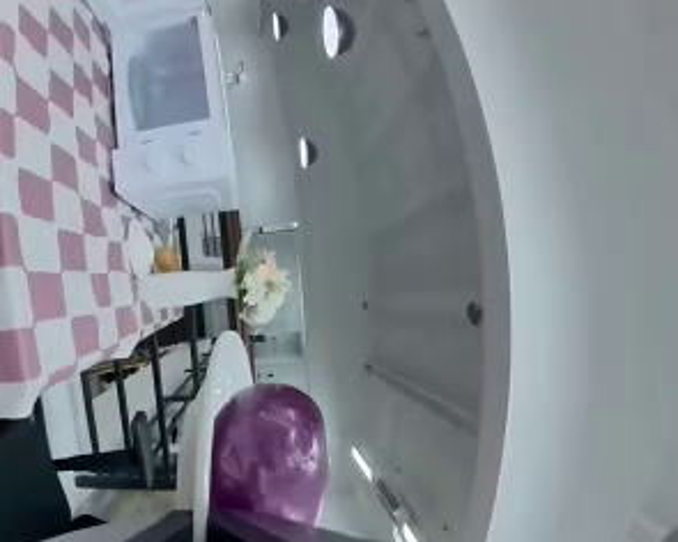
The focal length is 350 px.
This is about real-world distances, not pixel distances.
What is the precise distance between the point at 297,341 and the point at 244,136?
3.890 metres

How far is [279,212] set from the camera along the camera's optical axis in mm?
6381

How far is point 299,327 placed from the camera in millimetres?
6658

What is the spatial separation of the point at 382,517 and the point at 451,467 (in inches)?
66.89

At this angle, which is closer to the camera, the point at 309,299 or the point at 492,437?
the point at 492,437

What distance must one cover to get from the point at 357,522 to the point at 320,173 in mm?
5921

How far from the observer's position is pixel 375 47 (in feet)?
15.084

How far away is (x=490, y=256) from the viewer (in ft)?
5.679

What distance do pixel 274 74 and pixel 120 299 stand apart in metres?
6.443

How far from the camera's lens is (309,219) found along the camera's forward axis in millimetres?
6251

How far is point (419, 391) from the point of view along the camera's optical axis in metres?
4.635

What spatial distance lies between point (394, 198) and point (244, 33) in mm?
3919

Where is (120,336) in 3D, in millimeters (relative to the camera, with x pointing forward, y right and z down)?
(563, -408, 119)

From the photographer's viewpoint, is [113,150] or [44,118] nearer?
[44,118]

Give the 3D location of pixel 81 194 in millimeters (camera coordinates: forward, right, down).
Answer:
(466, -405, -148)

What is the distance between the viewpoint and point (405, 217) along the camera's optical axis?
4.829 metres

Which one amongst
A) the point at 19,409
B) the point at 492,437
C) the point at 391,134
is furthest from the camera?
the point at 391,134

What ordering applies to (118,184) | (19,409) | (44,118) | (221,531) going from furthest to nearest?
1. (118,184)
2. (44,118)
3. (19,409)
4. (221,531)

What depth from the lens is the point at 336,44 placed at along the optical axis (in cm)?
337.3

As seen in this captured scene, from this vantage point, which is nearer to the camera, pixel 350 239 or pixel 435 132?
pixel 435 132

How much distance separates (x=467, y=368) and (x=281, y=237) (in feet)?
13.027

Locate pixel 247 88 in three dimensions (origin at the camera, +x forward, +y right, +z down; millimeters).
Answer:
(5833, -1380, -3258)

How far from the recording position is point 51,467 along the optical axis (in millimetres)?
588
